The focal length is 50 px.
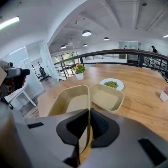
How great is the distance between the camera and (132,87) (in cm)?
23.3

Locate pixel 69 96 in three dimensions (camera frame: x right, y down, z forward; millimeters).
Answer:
(-54, 44, 186)

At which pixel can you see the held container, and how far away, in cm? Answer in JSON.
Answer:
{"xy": [71, 101], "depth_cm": 17.9}

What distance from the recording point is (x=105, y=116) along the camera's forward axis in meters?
0.068

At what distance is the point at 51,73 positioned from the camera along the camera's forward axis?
308.4 cm

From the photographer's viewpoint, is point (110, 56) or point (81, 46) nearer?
point (110, 56)

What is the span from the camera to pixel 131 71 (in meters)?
0.389

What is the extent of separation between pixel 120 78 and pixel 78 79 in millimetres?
361

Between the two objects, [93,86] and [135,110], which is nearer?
[135,110]

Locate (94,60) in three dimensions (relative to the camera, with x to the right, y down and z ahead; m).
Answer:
(1.283, -3.059, 6.140)

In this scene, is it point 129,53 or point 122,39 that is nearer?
point 129,53

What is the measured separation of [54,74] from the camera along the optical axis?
2.845 meters

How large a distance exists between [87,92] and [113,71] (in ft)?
1.527

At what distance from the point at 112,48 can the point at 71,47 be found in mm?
4403

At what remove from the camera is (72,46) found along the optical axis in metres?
4.832

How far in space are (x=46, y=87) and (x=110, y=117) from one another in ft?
11.509

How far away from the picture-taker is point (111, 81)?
1.078ft

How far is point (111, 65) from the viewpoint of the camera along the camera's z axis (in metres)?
0.653
